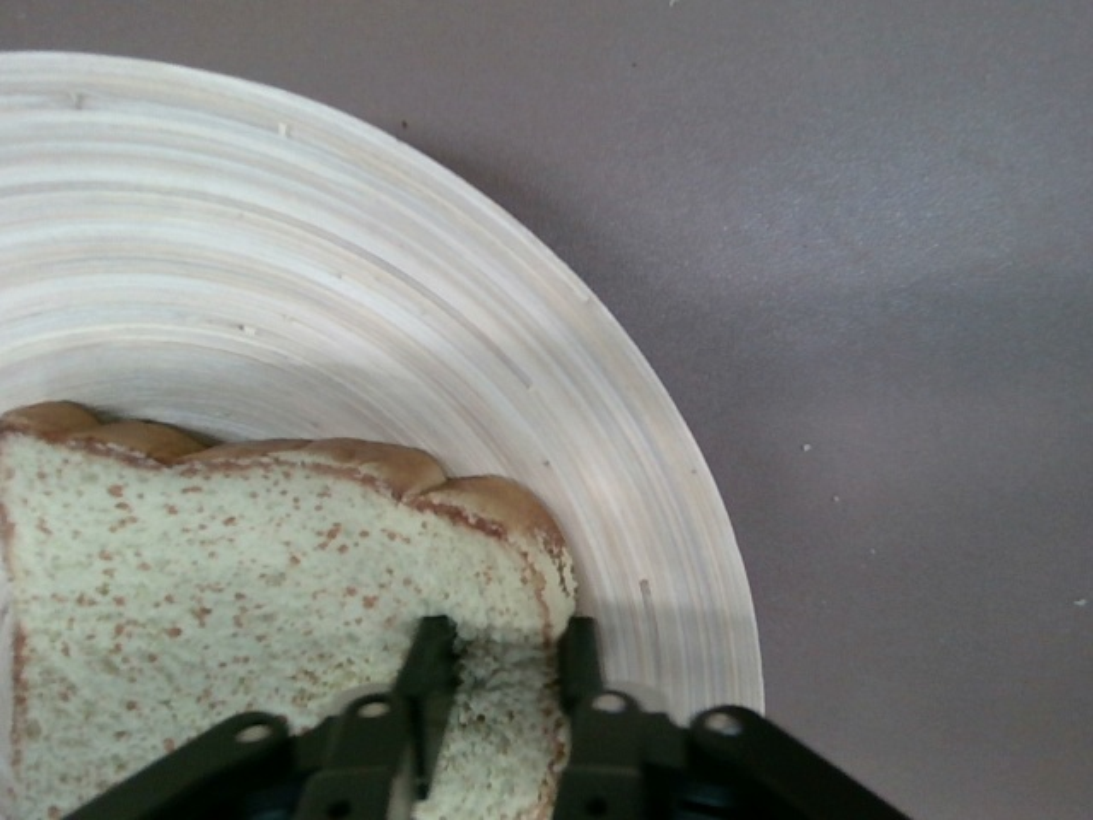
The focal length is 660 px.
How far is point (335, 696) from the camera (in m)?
0.159
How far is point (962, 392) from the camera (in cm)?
17.7
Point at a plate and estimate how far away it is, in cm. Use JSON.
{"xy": [342, 274], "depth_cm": 14.3}
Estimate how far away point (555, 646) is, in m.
0.149
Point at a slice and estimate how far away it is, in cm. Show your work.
Pixel: (257, 564)
Opposite edges: (11, 610), (574, 610)
Size in the image = 574 − 11 = 563 px
Physical size ≈ 13.1 cm
Depth = focal length × physical size / size in the image = 660 × 13.1 / 563 = 15.4 cm
